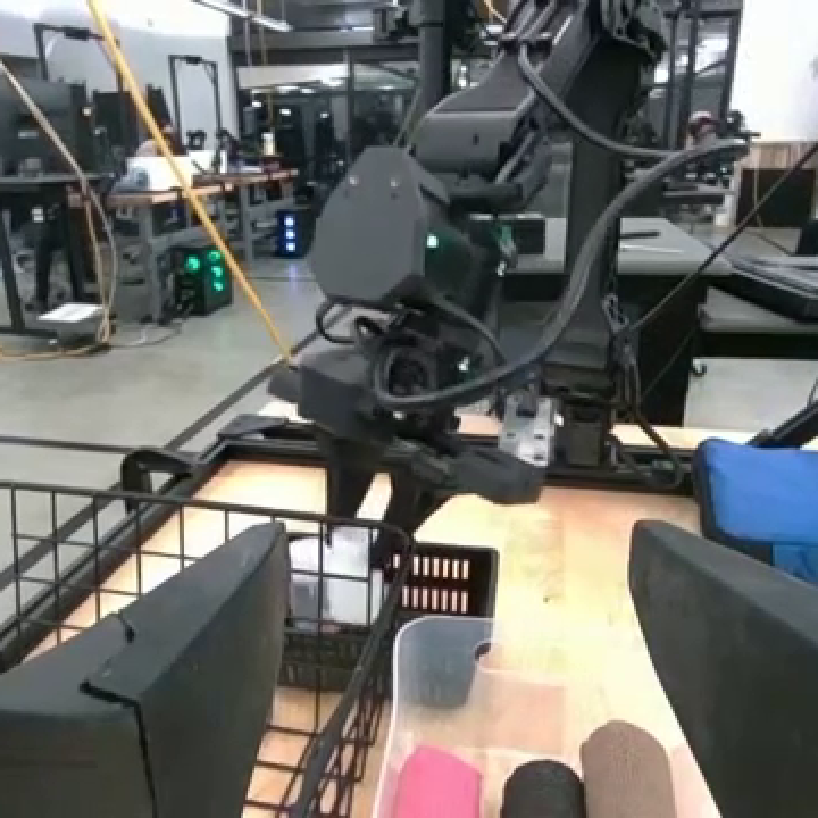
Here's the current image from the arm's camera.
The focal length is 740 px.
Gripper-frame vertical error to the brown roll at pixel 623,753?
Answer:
The up/down offset of the brown roll at pixel 623,753 from the tool axis, in the gripper's own frame, is 7.9 inches down.
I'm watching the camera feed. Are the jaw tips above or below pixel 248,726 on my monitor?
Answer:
The jaw tips appear above pixel 248,726 in the photo.
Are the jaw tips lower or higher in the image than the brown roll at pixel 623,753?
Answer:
In the image, the jaw tips appear higher than the brown roll at pixel 623,753.
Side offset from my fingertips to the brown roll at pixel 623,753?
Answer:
For the brown roll at pixel 623,753: 3.7 inches right.
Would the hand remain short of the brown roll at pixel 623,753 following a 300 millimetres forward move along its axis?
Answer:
No
